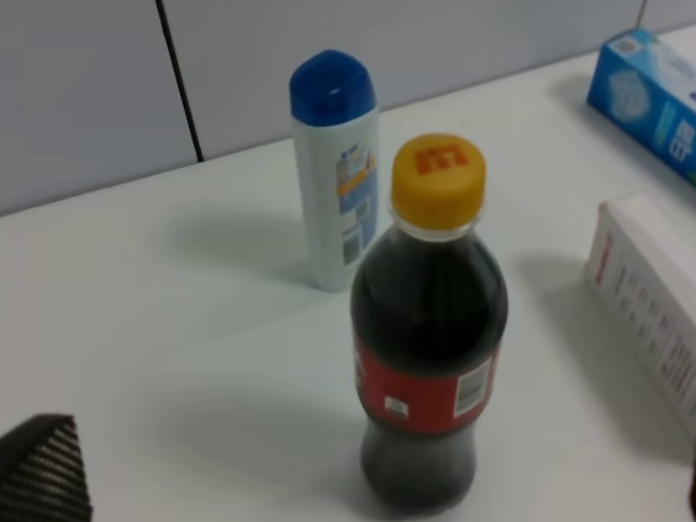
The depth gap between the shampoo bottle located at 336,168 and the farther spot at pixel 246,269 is 0.102 metres.
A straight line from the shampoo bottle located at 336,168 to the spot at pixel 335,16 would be 0.182 metres long.
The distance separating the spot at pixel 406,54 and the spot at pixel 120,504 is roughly 0.376 metres.
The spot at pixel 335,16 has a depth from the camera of 0.529 metres.
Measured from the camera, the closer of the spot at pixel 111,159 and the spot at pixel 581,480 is the spot at pixel 581,480.
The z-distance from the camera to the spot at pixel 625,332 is 0.451 metres.
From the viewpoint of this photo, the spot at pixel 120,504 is 0.395 metres away.
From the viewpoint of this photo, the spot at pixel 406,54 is 0.577 metres away.
